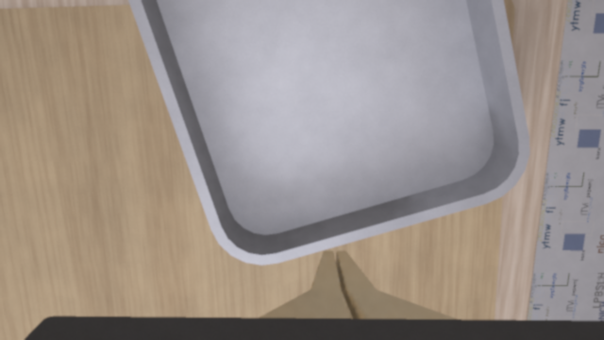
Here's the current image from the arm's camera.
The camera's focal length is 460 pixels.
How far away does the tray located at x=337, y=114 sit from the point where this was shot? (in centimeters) 31.6 cm or so.
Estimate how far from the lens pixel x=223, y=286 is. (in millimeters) 346 mm from the camera.
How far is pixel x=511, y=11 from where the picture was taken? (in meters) Its depth is about 0.306 m.
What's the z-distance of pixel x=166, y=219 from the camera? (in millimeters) Close to 334 mm.
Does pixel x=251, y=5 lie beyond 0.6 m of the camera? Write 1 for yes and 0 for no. 0
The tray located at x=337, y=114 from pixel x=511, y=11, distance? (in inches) I'd say 5.3 in.
